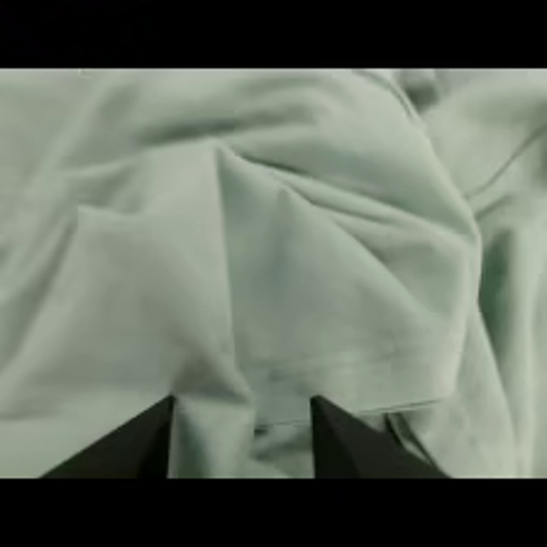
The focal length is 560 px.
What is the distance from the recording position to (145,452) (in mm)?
151

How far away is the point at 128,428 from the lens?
6.40 inches

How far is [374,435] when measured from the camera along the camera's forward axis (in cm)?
15.9

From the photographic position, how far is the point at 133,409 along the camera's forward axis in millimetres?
218

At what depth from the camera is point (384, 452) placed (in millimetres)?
145

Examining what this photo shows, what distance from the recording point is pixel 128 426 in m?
0.165

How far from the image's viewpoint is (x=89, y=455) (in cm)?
14.1

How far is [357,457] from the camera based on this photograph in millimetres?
146
